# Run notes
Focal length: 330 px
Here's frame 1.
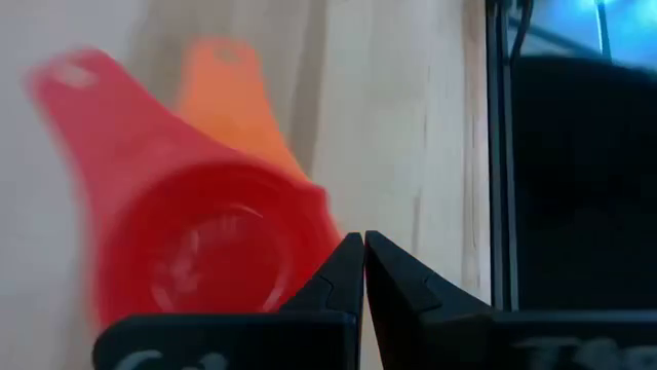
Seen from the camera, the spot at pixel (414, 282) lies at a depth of 7.0 centimeters.
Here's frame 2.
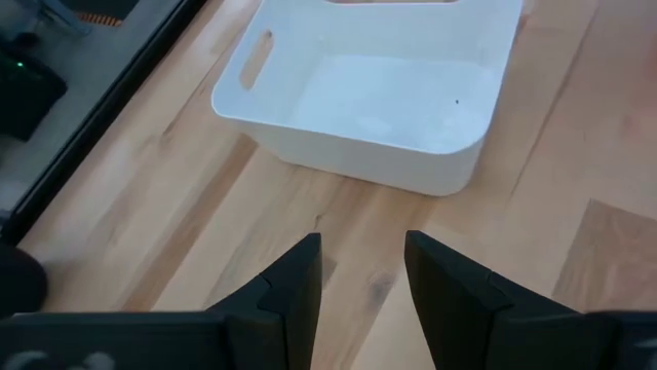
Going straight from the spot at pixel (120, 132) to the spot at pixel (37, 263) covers 17.6 centimeters.
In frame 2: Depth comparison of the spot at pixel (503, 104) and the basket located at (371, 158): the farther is the spot at pixel (503, 104).
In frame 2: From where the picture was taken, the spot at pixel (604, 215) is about 22.4 centimeters away.
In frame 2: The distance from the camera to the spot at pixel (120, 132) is 43.0 centimeters.
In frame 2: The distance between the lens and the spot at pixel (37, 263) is 35.5 centimeters.
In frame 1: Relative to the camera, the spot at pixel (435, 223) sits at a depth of 24.0 centimeters.
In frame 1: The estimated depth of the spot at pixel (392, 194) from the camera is 23.5 centimeters.
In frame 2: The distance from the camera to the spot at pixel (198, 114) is 40.0 centimeters.
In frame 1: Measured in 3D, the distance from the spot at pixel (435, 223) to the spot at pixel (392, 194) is 3.9 centimeters.
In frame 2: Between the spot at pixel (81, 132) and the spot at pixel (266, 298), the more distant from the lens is the spot at pixel (81, 132).
